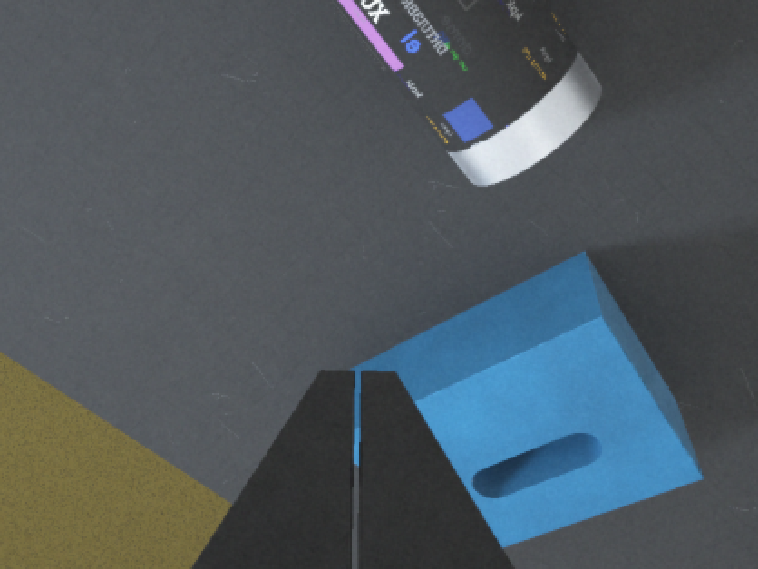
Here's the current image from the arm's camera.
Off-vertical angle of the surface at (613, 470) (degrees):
90°
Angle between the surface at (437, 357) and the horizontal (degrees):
90°
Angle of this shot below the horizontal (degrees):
59°
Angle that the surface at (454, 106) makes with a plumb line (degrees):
65°
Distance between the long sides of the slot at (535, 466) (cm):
1.8 centimetres
